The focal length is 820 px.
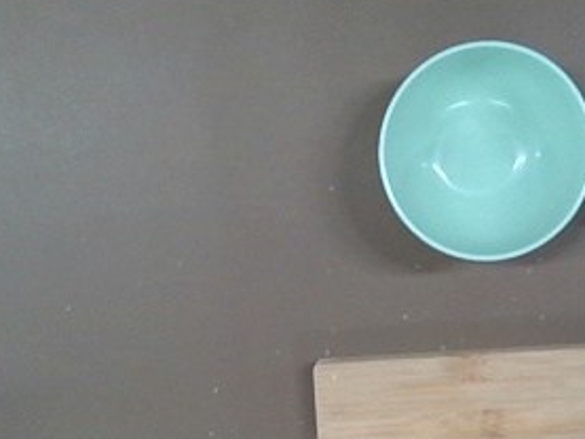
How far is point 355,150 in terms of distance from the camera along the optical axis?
50.9cm

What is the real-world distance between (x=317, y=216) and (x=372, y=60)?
100 mm

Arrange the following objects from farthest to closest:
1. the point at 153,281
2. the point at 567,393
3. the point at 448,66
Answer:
1. the point at 153,281
2. the point at 567,393
3. the point at 448,66

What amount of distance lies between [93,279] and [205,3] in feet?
0.602

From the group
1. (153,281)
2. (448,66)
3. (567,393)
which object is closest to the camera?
(448,66)

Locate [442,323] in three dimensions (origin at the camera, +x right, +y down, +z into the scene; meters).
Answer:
(0.095, 0.066, 0.507)

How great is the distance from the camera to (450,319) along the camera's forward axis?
50.7 centimetres

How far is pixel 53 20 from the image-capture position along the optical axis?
1.726ft

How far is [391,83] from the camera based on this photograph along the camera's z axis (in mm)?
505

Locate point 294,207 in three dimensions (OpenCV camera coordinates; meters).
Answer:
(0.002, -0.006, 0.515)

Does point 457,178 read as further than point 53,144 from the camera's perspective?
No

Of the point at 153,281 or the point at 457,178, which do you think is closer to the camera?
the point at 457,178

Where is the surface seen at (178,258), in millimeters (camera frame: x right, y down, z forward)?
(-70, 25, 524)

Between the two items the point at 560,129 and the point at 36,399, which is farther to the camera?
the point at 36,399

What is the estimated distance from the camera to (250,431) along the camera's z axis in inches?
20.60

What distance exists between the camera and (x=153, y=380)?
52.9 cm

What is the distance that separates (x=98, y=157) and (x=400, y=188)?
0.625 feet

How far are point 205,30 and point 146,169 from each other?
92mm

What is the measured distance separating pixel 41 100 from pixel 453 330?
0.291m

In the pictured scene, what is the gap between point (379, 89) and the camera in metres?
0.506

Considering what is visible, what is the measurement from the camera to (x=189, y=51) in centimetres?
51.8

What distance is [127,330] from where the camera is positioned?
1.736 ft

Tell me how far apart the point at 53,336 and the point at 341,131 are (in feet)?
0.735
